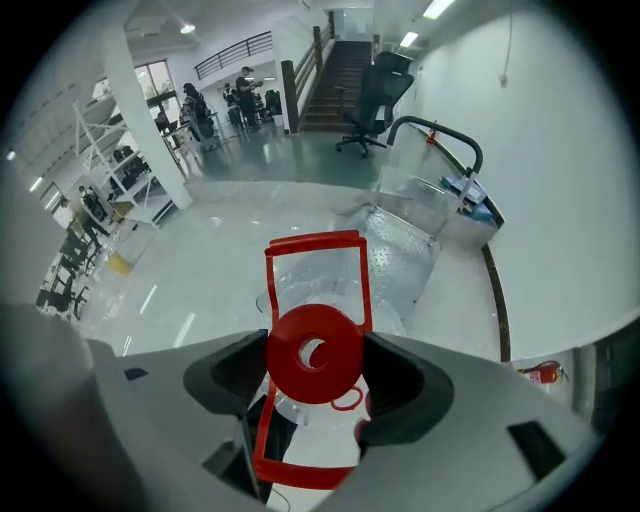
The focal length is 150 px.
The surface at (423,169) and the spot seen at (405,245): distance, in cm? around 117 cm
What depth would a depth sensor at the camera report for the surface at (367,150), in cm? around 142 cm
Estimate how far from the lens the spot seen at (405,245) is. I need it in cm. around 89 cm
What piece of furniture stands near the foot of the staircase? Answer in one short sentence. A black office chair stands near the foot of the staircase.
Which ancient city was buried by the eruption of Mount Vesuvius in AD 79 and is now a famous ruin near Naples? Pompeii
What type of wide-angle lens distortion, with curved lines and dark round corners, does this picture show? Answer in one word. Fisheye
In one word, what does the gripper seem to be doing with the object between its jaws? Holding
